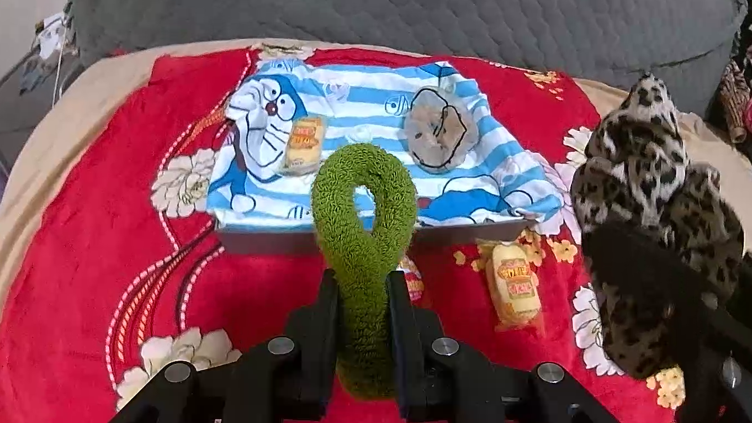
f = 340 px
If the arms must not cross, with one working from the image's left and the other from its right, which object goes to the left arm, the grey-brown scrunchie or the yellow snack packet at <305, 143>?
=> The yellow snack packet.
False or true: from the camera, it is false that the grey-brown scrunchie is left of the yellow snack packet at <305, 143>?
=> True.
